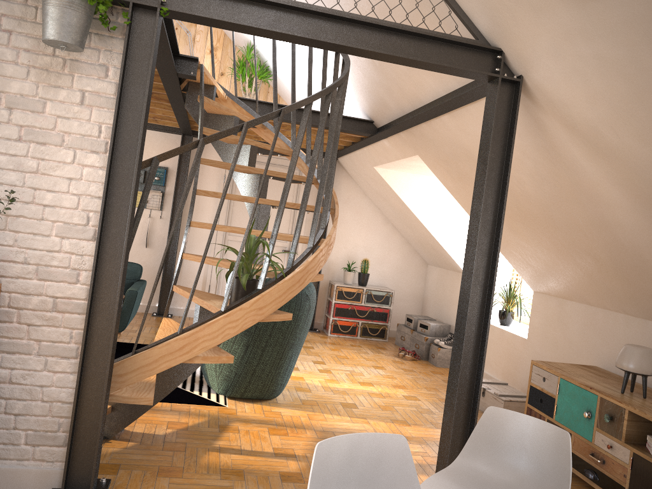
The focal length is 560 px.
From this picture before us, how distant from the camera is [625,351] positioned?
3.57 metres

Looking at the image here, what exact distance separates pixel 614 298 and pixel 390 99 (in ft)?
7.61

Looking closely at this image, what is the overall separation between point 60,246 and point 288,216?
5.03 meters

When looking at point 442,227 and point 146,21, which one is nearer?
point 146,21

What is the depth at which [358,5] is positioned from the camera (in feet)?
12.9

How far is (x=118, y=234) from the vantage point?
2708 mm

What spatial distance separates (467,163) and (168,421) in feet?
9.50

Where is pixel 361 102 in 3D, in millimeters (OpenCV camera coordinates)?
(334, -1112, 5328)

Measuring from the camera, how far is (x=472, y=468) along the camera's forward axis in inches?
78.9

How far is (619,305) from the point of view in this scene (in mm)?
4183

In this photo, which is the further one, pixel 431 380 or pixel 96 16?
pixel 431 380

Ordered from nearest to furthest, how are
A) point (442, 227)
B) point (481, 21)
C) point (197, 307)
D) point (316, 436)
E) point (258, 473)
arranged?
point (481, 21) < point (258, 473) < point (197, 307) < point (316, 436) < point (442, 227)

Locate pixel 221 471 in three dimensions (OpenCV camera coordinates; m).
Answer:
(-0.58, 1.40, 3.14)

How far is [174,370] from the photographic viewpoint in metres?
3.41

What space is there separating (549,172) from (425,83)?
107 cm

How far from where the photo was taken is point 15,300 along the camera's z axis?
266 cm

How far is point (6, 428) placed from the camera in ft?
8.73

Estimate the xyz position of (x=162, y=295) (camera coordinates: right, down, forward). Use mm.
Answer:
(-2116, 971, 7282)

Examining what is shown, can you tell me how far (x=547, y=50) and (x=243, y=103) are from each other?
2931 mm

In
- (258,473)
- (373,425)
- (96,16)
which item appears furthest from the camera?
(373,425)

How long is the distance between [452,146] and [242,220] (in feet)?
12.4

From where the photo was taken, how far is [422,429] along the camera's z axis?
4.29 metres

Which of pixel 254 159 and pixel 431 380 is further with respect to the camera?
pixel 431 380
